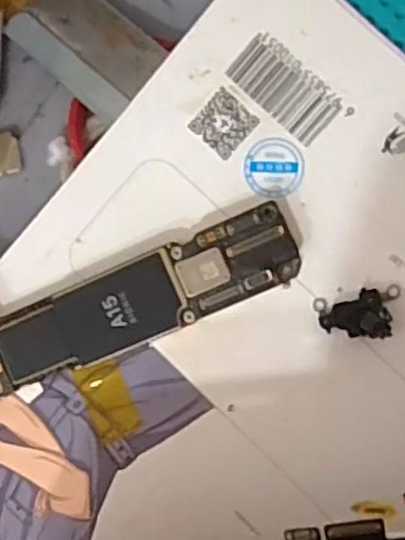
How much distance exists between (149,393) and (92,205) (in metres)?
0.041

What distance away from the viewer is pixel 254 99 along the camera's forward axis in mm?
124

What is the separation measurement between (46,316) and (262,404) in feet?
0.154

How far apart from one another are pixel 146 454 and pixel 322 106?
0.257ft

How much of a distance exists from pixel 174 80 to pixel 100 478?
0.083 metres

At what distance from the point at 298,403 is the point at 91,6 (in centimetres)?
9.4

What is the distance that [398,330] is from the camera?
124 millimetres

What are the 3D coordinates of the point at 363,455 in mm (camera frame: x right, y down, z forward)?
(31, 36, 126)

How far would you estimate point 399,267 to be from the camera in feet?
0.404

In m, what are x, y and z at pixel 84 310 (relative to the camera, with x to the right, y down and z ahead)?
(-0.024, 0.008, 0.128)

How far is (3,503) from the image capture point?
138mm

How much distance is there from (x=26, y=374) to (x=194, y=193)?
5.1cm

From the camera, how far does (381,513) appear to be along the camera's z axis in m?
0.124

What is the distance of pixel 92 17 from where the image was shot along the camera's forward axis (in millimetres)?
136

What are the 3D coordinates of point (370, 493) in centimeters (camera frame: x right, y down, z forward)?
(3.3, 4.3, 12.5)

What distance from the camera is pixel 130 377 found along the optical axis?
13.3cm

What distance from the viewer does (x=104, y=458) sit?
0.134 meters

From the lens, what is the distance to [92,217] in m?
0.132
